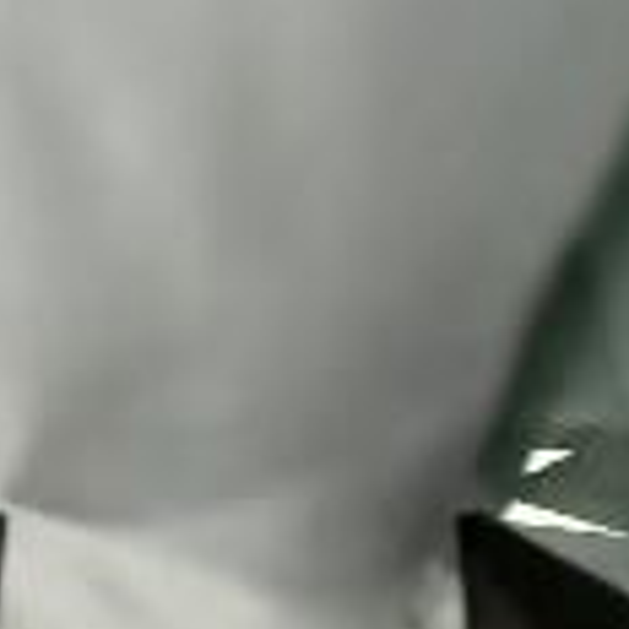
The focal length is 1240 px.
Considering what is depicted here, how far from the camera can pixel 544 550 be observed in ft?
0.582

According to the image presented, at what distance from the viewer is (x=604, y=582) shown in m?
0.168

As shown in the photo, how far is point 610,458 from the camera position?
0.158 metres

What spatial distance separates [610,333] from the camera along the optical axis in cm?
14.9
